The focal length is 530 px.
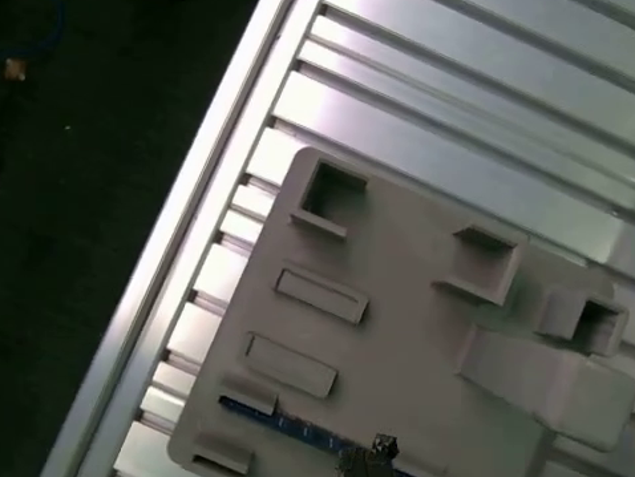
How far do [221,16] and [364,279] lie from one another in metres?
1.052

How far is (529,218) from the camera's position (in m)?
0.332

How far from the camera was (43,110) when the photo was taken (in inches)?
46.70

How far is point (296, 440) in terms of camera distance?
312 mm

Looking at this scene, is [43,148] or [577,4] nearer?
[577,4]

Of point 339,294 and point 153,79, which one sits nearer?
point 339,294

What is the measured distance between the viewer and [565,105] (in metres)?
0.338

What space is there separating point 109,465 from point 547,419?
0.259 metres

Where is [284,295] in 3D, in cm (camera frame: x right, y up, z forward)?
(-1.9, -3.5, 31.9)

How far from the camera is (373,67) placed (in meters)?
0.342

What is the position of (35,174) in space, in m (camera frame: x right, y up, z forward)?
(-0.619, 0.139, 1.172)

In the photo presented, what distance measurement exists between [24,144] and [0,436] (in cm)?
63.6

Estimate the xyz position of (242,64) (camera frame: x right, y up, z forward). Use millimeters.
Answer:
(-47, 109, 338)

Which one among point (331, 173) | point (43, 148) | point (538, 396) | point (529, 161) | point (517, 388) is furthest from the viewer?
point (43, 148)

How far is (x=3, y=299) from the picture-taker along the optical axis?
114.5cm

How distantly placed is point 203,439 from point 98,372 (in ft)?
0.258

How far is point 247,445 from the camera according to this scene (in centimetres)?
31.1

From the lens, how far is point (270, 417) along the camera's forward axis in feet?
0.959

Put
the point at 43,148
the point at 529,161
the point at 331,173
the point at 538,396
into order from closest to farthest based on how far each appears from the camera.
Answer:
the point at 538,396, the point at 331,173, the point at 529,161, the point at 43,148

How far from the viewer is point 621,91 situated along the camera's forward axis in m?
0.339

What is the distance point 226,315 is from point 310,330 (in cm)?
5.1

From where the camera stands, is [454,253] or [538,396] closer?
[538,396]

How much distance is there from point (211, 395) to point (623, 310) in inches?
9.45
